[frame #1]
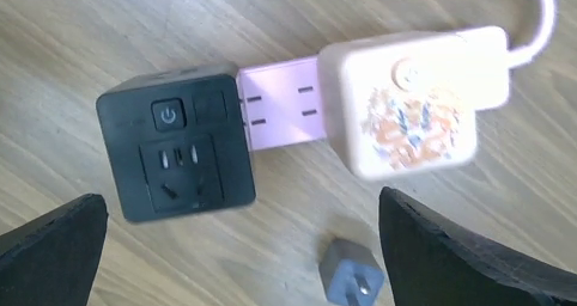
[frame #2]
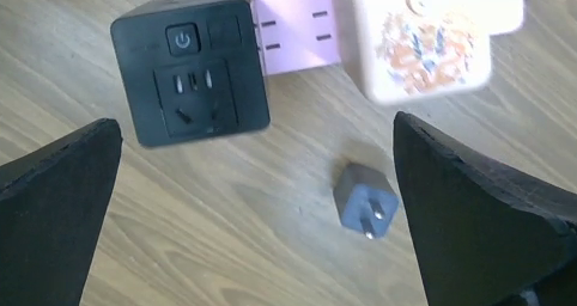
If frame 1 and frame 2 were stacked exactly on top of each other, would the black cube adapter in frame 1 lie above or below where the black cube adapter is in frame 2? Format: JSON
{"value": "below"}
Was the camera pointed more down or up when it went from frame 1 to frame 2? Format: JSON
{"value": "down"}
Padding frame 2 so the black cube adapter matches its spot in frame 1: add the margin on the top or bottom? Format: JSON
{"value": "top"}
